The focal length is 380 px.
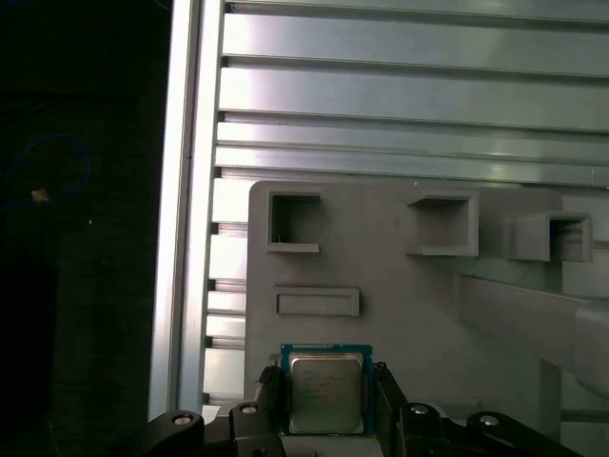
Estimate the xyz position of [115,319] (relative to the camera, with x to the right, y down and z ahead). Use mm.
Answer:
(-555, 254, 1097)

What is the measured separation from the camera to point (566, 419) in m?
0.26

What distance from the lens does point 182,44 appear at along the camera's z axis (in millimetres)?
266

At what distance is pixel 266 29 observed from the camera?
26.9 centimetres

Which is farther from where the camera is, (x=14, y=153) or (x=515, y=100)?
(x=14, y=153)

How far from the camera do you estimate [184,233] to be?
0.27 metres

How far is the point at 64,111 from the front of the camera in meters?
1.11

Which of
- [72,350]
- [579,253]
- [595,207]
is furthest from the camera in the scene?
[72,350]

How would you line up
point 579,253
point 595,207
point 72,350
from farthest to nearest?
1. point 72,350
2. point 595,207
3. point 579,253

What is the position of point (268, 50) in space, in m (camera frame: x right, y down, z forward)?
(-0.026, -0.131, 0.269)

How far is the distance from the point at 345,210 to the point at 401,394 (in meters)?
0.15

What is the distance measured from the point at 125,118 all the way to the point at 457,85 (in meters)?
1.09

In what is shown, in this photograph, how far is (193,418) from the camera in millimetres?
98

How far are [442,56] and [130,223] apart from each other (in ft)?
3.43

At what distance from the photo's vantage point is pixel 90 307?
43.19 inches

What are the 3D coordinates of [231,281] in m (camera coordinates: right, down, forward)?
(-0.052, 0.034, 0.266)

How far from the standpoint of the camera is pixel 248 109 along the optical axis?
0.27 meters

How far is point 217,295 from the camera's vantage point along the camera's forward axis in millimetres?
265

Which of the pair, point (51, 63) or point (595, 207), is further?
point (51, 63)

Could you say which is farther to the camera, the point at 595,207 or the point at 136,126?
the point at 136,126

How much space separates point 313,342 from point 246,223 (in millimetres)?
94

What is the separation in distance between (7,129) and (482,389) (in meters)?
1.39
